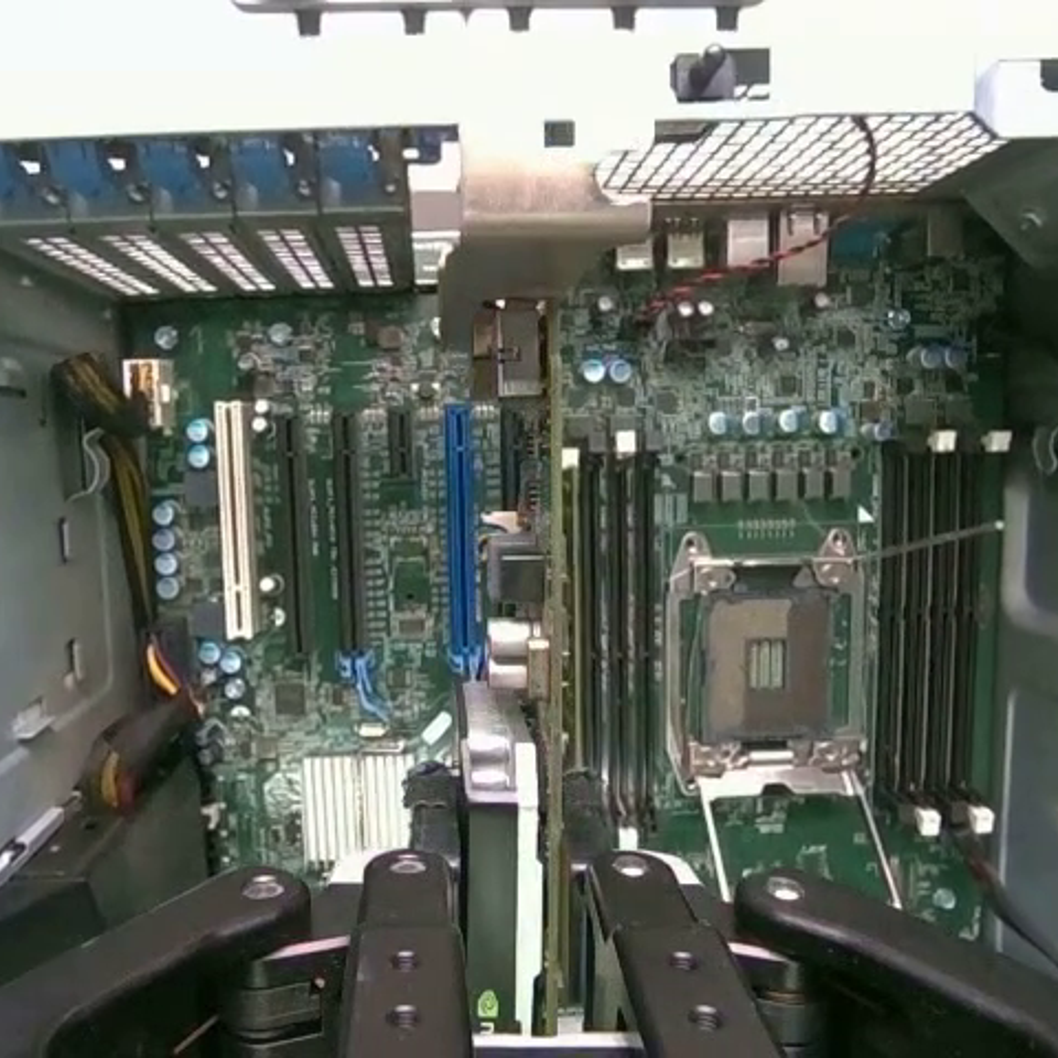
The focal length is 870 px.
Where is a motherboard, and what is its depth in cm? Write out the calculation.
Position in the image: (768, 486)
Endpoints: (154, 546), (995, 582)
Size in pixels = √((995 - 154)² + (582 - 546)²) = 842 px
Actual size ≈ 31.9 cm
Distance from the camera = focal length · actual size / size in pixels = 870 · 31.9 / 842 = 33.0 cm
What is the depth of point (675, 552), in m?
0.33
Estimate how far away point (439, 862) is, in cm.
11.0
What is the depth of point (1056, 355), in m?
0.30
